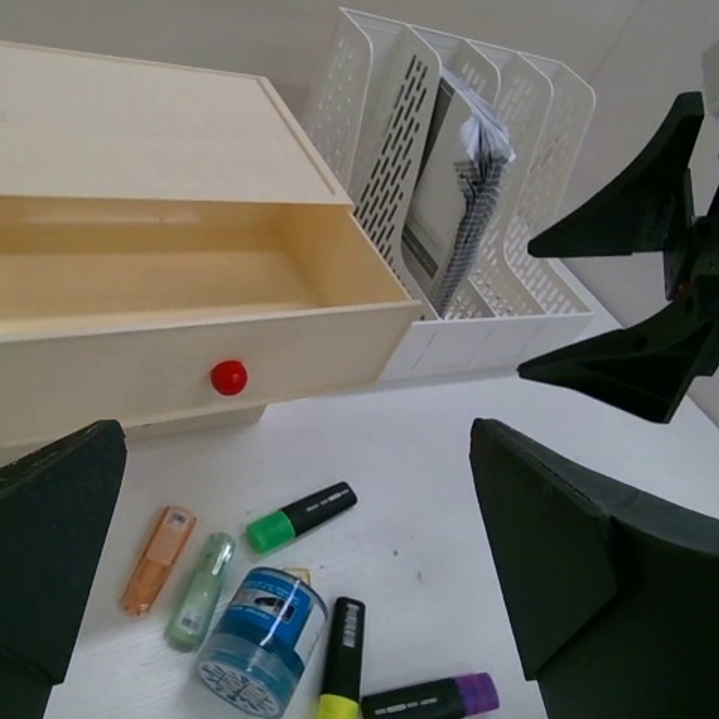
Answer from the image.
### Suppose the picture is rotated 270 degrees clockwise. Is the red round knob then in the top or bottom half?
bottom

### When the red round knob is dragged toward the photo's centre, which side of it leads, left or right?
right

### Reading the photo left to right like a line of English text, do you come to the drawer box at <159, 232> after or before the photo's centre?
before

